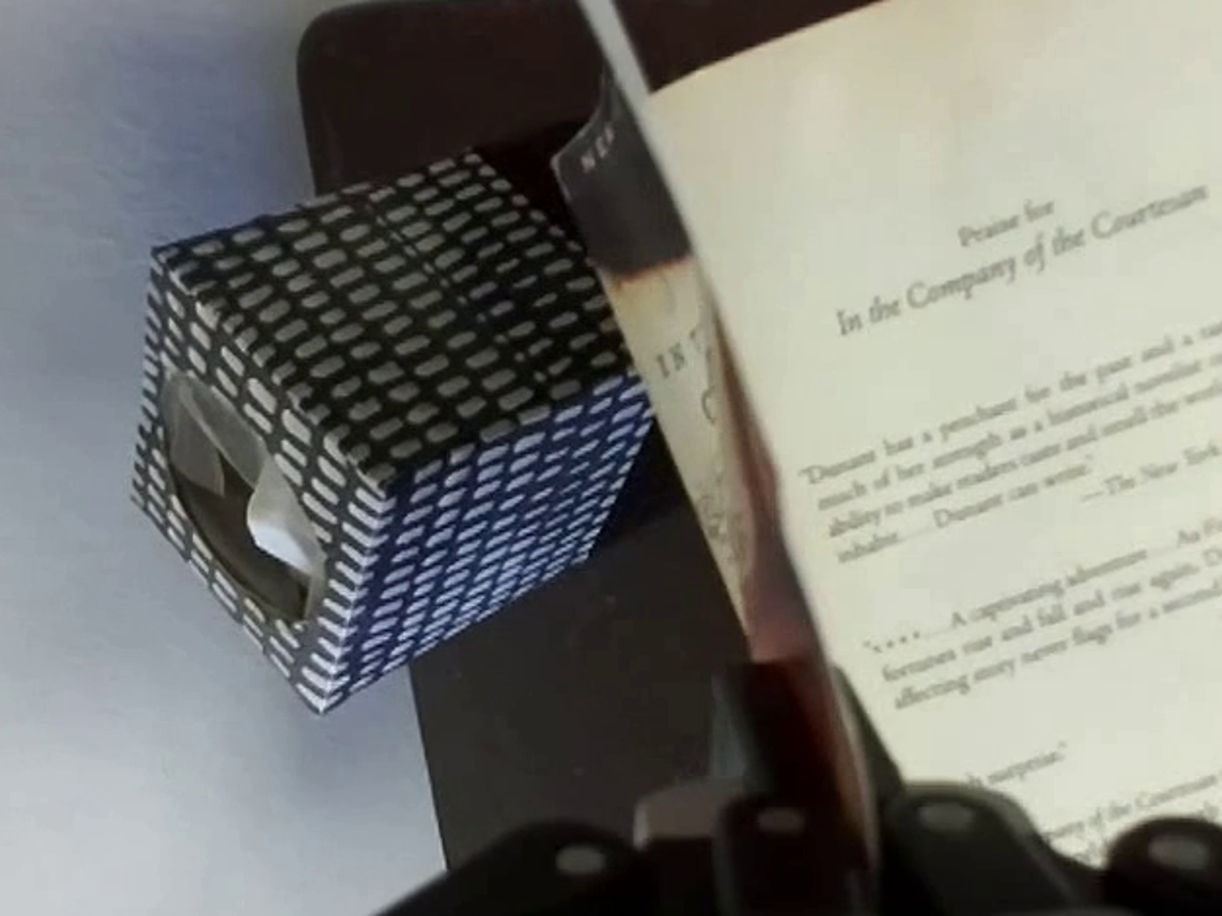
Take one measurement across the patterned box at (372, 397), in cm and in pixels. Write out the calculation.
Actual size ~ 15.4 cm
Edges: (266, 218), (496, 608)
Apparent size = sqrt((496 - 266)**2 + (608 - 218)**2) = 453 px
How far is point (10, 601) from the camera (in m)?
0.80
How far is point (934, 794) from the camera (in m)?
0.13
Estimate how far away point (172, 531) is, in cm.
49.7
